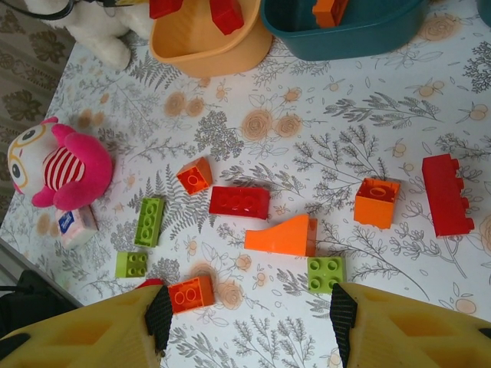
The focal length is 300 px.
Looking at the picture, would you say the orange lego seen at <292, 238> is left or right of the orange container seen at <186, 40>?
right
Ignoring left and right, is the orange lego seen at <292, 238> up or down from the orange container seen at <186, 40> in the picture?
down
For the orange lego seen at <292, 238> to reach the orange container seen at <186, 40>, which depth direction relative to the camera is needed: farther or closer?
farther
